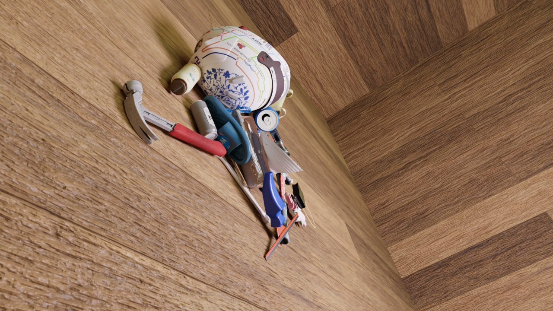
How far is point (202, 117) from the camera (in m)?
1.008
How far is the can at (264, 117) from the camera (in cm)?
134.6
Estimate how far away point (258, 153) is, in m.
1.073
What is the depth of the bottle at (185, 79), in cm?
104.9
